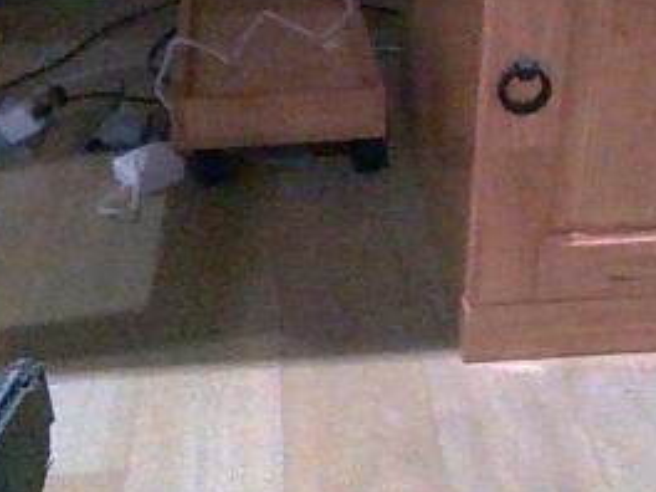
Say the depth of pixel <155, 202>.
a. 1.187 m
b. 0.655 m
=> a. 1.187 m
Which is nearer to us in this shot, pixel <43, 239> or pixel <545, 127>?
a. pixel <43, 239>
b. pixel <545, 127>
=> b. pixel <545, 127>
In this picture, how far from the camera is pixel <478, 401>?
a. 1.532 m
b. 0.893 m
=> b. 0.893 m
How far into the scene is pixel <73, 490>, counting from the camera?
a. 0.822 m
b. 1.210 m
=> a. 0.822 m
